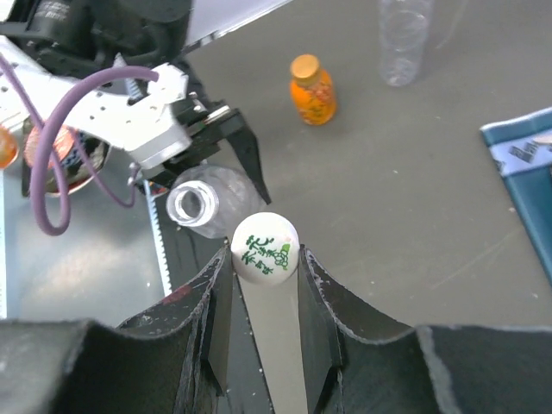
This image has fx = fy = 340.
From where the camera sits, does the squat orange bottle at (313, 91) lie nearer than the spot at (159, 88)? No.
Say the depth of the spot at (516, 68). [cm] 50.1 cm.
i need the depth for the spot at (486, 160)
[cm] 47.8 cm.
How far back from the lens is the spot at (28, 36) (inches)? 11.1 in.
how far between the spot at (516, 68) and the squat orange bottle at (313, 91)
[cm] 30.9 cm.
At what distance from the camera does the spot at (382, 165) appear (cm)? 51.8 cm.
